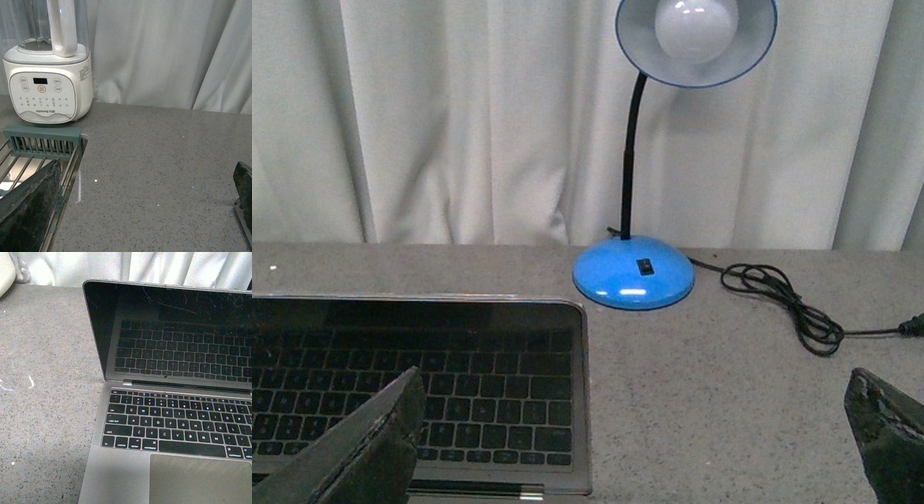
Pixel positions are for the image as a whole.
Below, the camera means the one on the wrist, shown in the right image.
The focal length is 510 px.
what's the in-plane offset to the blue desk lamp at (695, 20) from the tool tip's line -> right: 7.1 centimeters and up: 3.9 centimeters
Estimate how much forward motion is left before the fingertips draw even with the blue desk lamp at (695, 20). -> 32.5 centimeters
